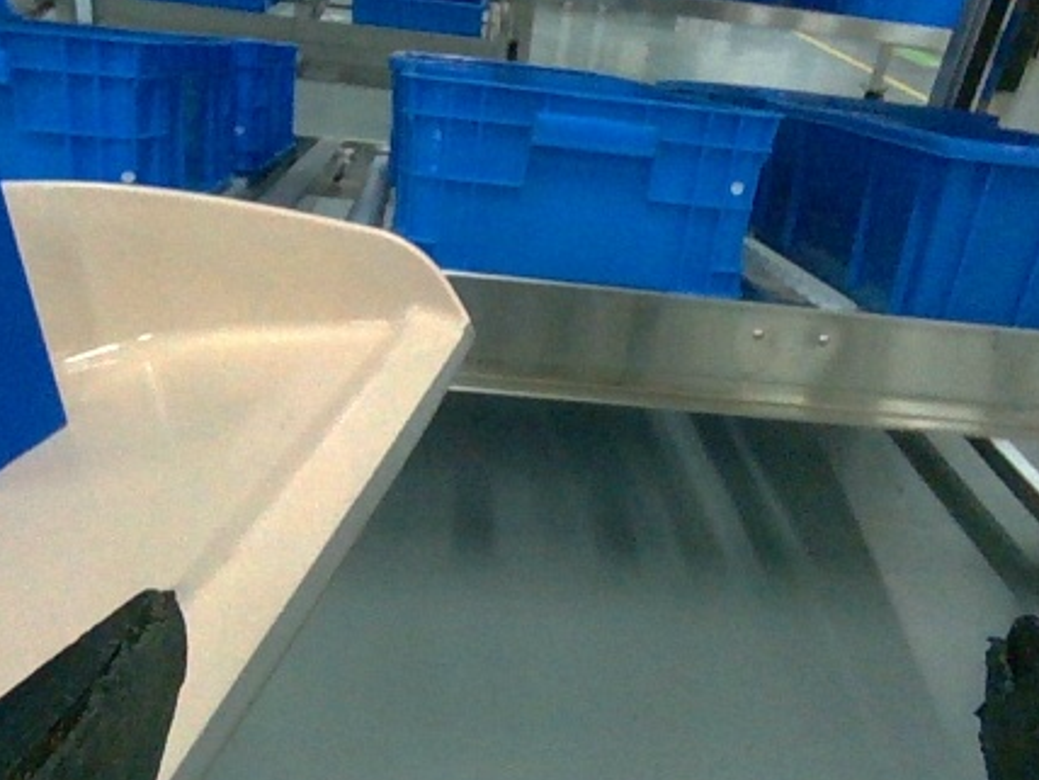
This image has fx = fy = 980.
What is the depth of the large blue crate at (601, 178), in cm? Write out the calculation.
Real span: about 29.7 cm
Endpoints: (391, 156), (753, 194)
Apparent span = sqrt((753 - 391)^2 + (194 - 156)^2) = 364 px
Depth = focal length * real span / apparent span = 980 * 29.7 / 364 = 80.0 cm
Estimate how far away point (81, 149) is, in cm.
79.2
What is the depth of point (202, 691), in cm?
17.9
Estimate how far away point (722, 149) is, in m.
0.79
